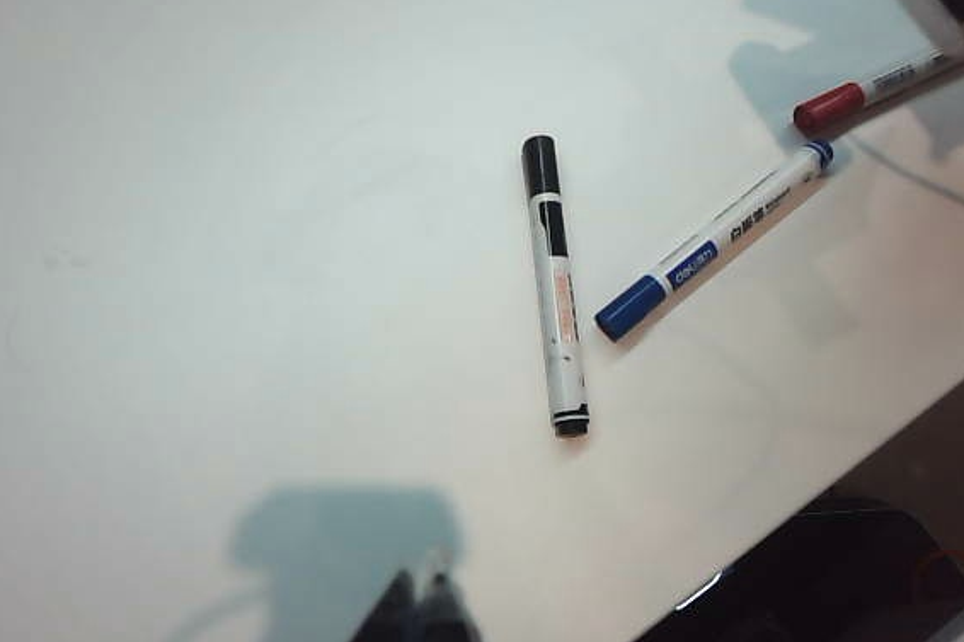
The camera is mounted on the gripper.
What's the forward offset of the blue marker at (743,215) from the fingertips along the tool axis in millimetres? about 271 millimetres
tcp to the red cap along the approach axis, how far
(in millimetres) about 318 millimetres
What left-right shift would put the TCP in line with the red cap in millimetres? right 178 millimetres
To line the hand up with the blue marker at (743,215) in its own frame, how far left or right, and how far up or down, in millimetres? right 123 millimetres and down 64 millimetres
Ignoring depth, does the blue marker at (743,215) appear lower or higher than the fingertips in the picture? higher
